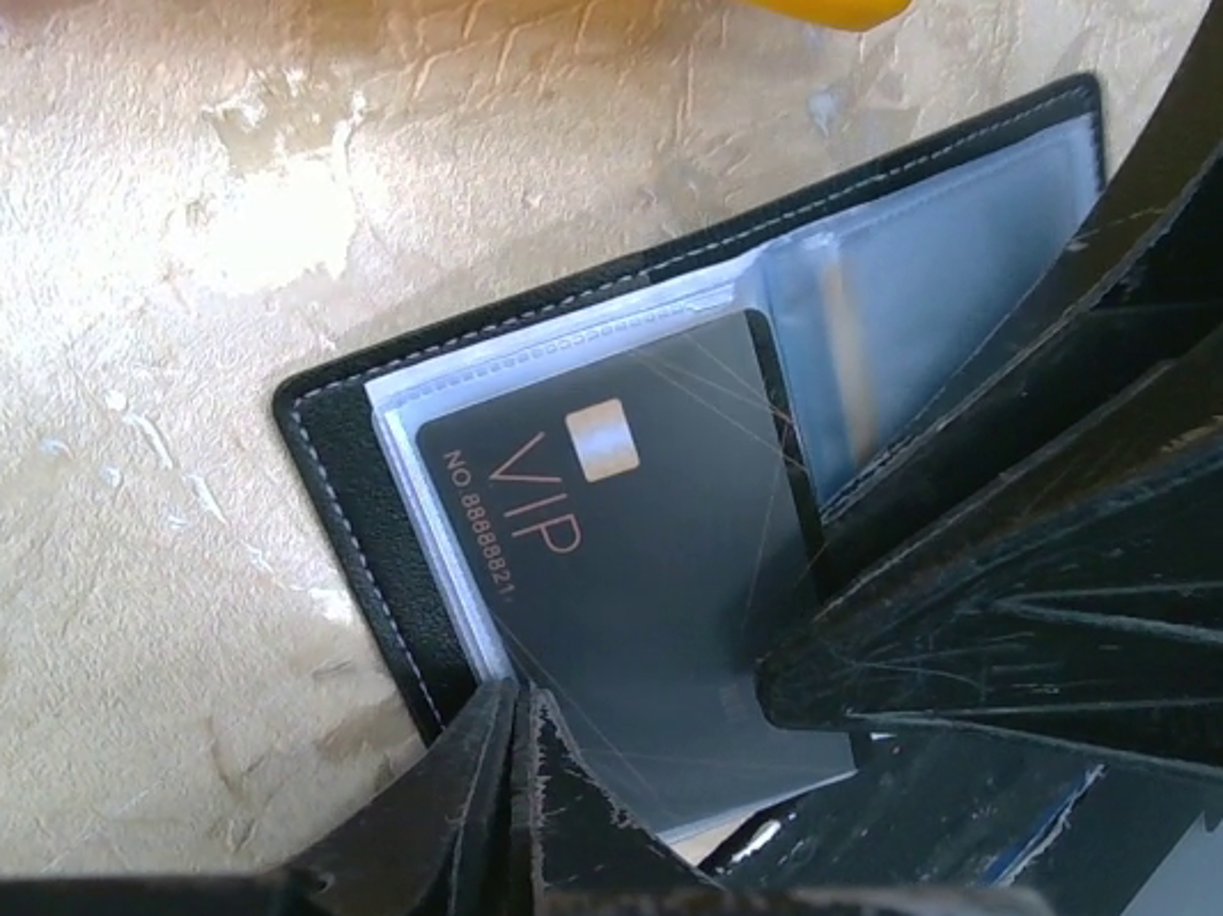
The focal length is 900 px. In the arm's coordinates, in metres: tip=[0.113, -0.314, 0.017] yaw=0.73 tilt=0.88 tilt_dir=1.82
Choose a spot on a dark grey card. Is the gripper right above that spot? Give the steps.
Dark grey card: at (622, 494)
Where the gripper would land: (500, 699)
Offset right in the image ≈ 0.011 m
Offset up in the image ≈ 0.035 m
Image right, in the arm's axes = (cos(yaw), sin(yaw)) = (cos(0.73), sin(0.73)) = (0.745, 0.667)
Image up, in the arm's axes = (-sin(yaw), cos(yaw)) = (-0.667, 0.745)
Move = offset right × image right + offset up × image up = 0.011 × (0.745, 0.667) + 0.035 × (-0.667, 0.745) = (-0.015, 0.033) m
New position = tip + move = (0.113, -0.314) + (-0.015, 0.033) = (0.098, -0.281) m
Distance to move = √((-0.015)² + 0.033²) = 0.036 m
Lined up (within 0.02 m)? 0.036 ≥ 0.02, so no
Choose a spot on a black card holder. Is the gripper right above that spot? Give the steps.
Black card holder: at (322, 407)
Where the gripper would land: (500, 699)
Offset right in the image ≈ -0.031 m
Offset up in the image ≈ 0.048 m
Image right, in the arm's axes = (cos(yaw), sin(yaw)) = (cos(0.73), sin(0.73)) = (0.745, 0.667)
Image up, in the arm's axes = (-sin(yaw), cos(yaw)) = (-0.667, 0.745)
Move = offset right × image right + offset up × image up = -0.031 × (0.745, 0.667) + 0.048 × (-0.667, 0.745) = (-0.055, 0.015) m
New position = tip + move = (0.113, -0.314) + (-0.055, 0.015) = (0.058, -0.299) m
Distance to move = √((-0.055)² + 0.015²) = 0.057 m
Lined up (within 0.02 m)? 0.057 ≥ 0.02, so no
